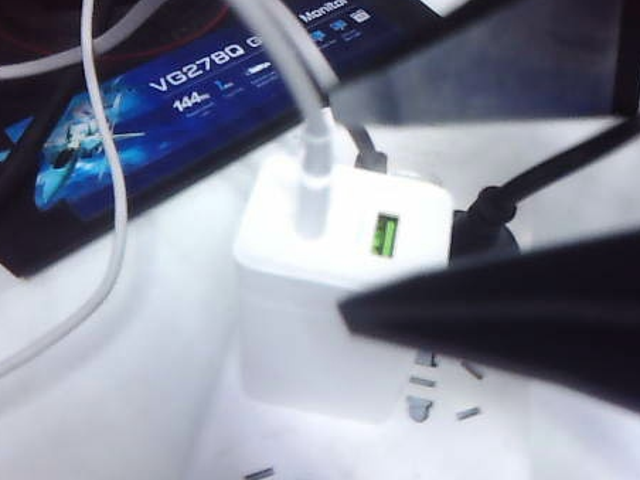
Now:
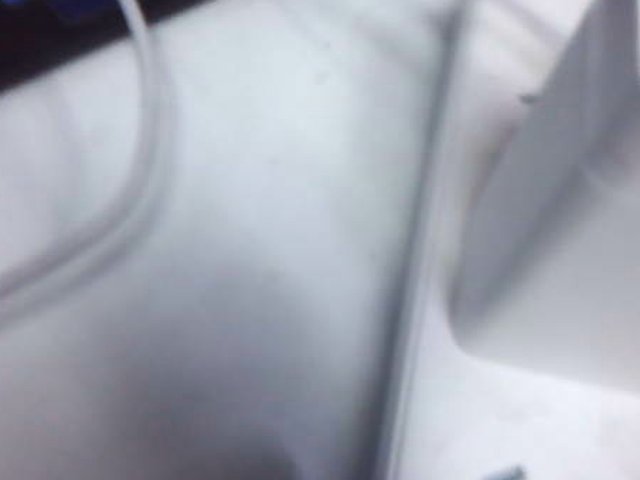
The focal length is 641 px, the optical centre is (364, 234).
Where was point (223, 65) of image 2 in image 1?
[194, 238]
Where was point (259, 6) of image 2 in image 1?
[222, 191]
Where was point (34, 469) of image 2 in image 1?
out of view
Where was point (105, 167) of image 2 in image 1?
[110, 321]
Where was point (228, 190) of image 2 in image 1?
[197, 331]
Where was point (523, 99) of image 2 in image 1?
hidden
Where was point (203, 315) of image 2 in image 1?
[178, 424]
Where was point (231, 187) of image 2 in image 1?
[199, 329]
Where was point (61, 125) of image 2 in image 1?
[79, 292]
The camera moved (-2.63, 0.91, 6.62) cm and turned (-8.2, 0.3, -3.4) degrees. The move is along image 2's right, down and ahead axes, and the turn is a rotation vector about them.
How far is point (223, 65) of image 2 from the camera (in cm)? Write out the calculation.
Same point in image 1: (194, 238)
Lens distortion: small
Without the rotation = (194, 238) rotated by (8.2, -0.3, 3.4) degrees = (191, 135)
Parallax in y = 135 - 65 = 70 px
Pixels from centre = 135 - 234 = -99 px
Depth = (focal length · move down - pixels from centre · move ahead) / parallax = (641 · 0.91 - (-99) · 6.62) / 70 = (583.31 - (-655.38)) / 70 = 1238.69 / 70 = 17.7 cm
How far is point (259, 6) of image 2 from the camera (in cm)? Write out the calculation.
Same point in image 1: (222, 191)
Lens distortion: small
Without the rotation = (222, 191) rotated by (8.2, -0.3, 3.4) degrees = (221, 89)
Parallax in y = 89 - 6 = 83 px
Pixels from centre = 89 - 234 = -145 px
Depth = (focal length · move down - pixels from centre · move ahead) / parallax = (641 · 0.91 - (-145) · 6.62) / 83 = (583.31 - (-959.9)) / 83 = 1543.21 / 83 = 18.6 cm
